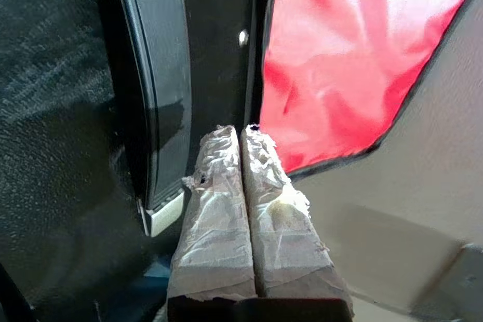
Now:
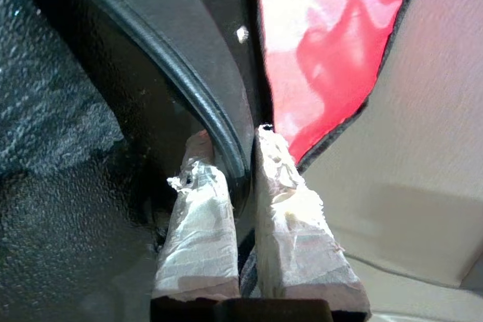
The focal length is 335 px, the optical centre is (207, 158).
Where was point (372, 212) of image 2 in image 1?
[340, 231]
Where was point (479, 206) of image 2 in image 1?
[437, 237]
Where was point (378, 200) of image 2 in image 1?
[347, 220]
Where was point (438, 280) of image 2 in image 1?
[390, 306]
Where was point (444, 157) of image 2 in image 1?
[413, 186]
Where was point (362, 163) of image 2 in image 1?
[338, 182]
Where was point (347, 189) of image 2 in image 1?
[320, 206]
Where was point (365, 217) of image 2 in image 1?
[333, 236]
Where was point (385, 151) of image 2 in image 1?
[361, 173]
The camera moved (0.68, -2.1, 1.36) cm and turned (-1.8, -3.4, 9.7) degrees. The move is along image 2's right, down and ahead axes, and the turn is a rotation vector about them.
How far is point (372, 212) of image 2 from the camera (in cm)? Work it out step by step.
In image 1: (340, 231)
Lens distortion: small
Corrected for the turn = (340, 231) rotated by (1.8, 3.4, -9.7) degrees = (373, 196)
Shift in y = 196 − 212 = -16 px
Pixels from centre = 196 − 158 = 38 px
Depth = (focal length × move down − pixels from centre × move ahead) / shift = (335 × (-2.1) − 38 × 1.36) / (-16) = (-703.5 − 51.68) / (-16) = -755.18 / (-16) = 47.2 cm
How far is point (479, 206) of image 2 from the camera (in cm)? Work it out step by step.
In image 1: (437, 237)
Lens distortion: too large to triangulate
Depth by eye ≈ 36.3 cm
